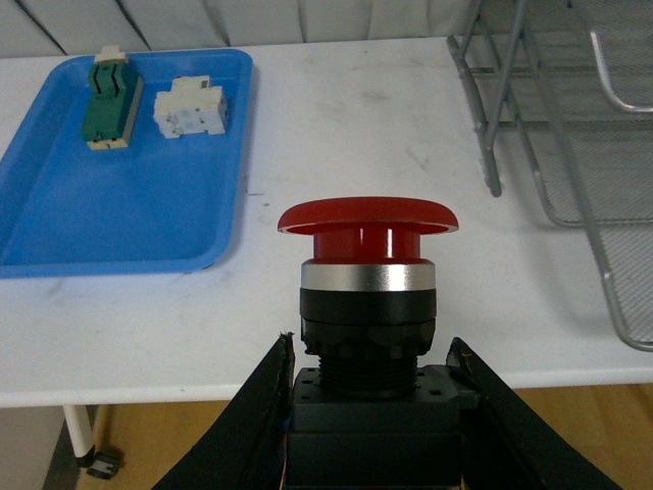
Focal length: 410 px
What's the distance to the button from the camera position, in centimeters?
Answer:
7.6
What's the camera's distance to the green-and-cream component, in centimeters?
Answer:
51.2
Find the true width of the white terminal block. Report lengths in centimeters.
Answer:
8.5
